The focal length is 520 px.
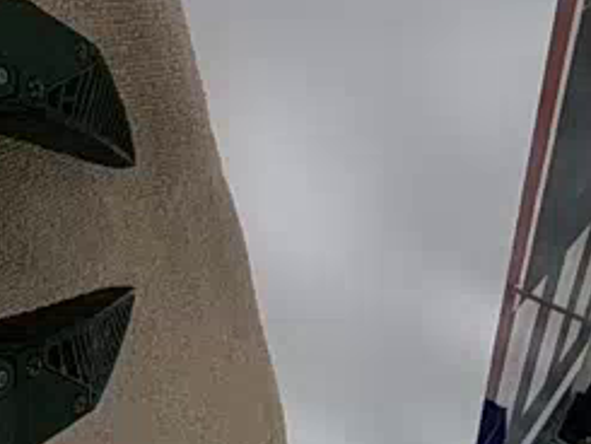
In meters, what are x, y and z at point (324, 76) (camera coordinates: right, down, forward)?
(0.016, -0.080, 0.287)

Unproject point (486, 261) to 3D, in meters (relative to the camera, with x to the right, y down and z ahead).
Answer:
(0.210, 0.044, 0.567)

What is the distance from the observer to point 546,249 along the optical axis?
149.63 inches

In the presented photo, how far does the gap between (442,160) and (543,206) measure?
11.061 ft

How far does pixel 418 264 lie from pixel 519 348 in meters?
4.309

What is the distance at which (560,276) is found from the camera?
4403 mm

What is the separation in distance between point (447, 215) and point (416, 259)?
5.0 centimetres

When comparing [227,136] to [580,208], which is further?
[580,208]

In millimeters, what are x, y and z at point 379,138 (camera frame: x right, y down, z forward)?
(56, -55, 346)

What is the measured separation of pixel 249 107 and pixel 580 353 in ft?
24.658

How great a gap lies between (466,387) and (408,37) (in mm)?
522

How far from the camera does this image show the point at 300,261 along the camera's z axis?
33.5 cm

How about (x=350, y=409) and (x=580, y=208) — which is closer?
(x=350, y=409)

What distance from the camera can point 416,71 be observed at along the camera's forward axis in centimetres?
34.7

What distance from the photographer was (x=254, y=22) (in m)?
0.242

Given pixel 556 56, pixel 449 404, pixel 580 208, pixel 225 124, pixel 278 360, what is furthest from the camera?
pixel 580 208

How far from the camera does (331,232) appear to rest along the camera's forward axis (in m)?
0.348

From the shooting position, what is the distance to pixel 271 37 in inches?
9.89

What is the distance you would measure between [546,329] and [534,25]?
486.7cm

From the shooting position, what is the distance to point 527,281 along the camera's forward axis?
370.8 cm

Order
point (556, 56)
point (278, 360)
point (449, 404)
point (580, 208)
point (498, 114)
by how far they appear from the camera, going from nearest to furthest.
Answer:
point (278, 360)
point (498, 114)
point (449, 404)
point (556, 56)
point (580, 208)

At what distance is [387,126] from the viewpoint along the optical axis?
13.65 inches
